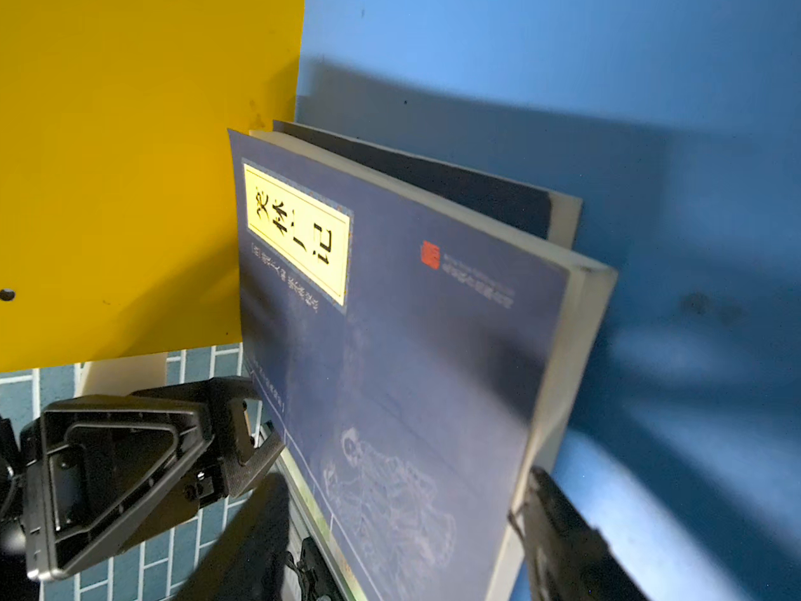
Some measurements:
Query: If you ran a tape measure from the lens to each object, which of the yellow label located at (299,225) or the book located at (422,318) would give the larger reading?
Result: The yellow label
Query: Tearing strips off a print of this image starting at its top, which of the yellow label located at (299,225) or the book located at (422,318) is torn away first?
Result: The yellow label
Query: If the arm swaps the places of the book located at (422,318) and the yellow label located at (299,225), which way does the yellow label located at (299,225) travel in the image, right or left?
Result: Right
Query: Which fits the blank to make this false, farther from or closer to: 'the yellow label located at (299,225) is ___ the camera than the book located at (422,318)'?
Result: Closer to
